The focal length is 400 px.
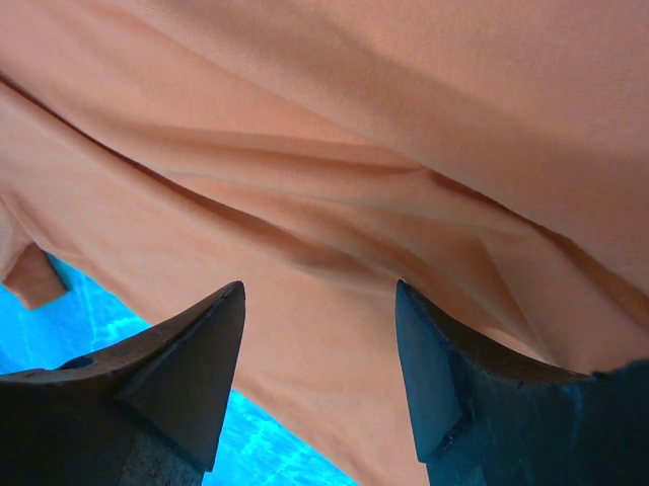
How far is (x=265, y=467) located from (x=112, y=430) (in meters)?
0.28

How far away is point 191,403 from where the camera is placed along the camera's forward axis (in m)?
0.09

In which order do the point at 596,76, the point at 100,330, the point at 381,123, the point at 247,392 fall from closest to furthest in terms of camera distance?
1. the point at 596,76
2. the point at 381,123
3. the point at 247,392
4. the point at 100,330

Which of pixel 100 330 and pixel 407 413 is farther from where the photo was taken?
pixel 100 330

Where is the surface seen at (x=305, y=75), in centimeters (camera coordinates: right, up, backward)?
(-0.8, 5.2, -12.4)

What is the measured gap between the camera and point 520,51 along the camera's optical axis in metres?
0.10

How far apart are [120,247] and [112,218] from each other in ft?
0.07

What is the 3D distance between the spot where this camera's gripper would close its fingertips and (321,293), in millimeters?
26

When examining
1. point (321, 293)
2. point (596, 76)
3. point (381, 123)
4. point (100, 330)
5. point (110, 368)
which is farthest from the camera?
point (100, 330)

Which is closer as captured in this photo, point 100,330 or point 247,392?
point 247,392

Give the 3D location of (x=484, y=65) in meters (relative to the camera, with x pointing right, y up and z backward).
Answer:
(0.039, 0.045, -0.101)

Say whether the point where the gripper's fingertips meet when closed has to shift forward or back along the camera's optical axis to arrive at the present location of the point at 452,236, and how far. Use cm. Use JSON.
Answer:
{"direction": "back", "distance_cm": 2.4}

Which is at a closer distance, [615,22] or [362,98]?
[615,22]

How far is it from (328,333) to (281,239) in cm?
5.3

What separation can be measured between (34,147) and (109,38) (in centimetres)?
12.5

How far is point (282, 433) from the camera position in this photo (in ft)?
0.87

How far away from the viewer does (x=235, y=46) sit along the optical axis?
0.433 ft

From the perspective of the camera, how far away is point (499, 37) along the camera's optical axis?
97 millimetres

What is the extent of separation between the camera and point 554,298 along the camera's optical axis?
11.6 centimetres

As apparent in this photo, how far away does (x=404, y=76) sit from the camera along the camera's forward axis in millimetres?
111

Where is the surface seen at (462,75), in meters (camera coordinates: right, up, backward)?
(0.034, 0.043, -0.104)

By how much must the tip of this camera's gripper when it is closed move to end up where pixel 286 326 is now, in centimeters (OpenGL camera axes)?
(-1.8, -2.5, -5.4)

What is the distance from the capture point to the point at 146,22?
0.15 meters

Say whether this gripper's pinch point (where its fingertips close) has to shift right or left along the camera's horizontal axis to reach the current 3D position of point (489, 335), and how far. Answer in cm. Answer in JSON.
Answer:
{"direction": "right", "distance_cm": 5.9}

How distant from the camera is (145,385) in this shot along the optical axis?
72 millimetres

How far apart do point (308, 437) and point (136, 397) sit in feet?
0.67

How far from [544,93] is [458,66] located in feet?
0.07
